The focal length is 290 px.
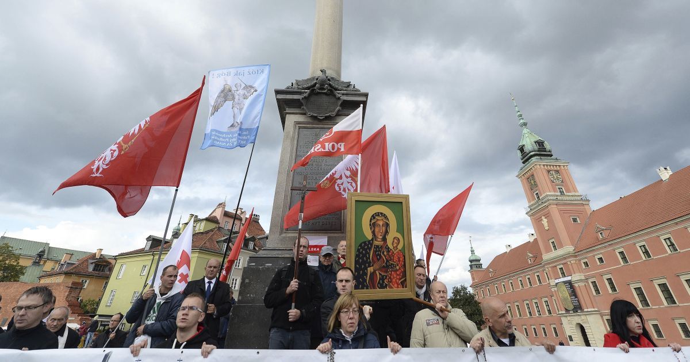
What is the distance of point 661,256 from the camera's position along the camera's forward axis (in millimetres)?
31984

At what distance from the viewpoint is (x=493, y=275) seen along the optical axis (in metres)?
67.6

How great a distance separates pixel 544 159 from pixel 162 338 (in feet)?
223

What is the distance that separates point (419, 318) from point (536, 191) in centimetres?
6475

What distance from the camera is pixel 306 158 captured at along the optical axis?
5.68 metres

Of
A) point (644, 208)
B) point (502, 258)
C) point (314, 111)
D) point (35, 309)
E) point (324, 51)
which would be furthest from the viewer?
point (502, 258)

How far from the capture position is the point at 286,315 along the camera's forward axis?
12.2 feet

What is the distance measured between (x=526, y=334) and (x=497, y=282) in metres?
11.3

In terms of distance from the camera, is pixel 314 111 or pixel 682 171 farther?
pixel 682 171

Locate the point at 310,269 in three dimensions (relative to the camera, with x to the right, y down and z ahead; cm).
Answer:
(-51, 129, 424)

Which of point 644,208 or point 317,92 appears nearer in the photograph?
point 317,92

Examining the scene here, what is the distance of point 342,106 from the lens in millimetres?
7707

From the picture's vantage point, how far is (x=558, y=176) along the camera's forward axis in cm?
5500

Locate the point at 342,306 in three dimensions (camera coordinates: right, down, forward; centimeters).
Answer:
(-3, 123, 284)

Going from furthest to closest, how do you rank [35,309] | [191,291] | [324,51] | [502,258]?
1. [502,258]
2. [324,51]
3. [191,291]
4. [35,309]

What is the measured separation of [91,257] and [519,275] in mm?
74493

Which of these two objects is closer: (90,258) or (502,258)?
(90,258)

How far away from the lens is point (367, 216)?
4.48 m

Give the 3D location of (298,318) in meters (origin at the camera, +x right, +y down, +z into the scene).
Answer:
(-0.57, 1.70, 3.59)

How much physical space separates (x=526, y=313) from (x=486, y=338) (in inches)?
2582

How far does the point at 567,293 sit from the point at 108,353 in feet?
187

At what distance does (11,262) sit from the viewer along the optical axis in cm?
3516

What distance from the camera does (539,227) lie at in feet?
177
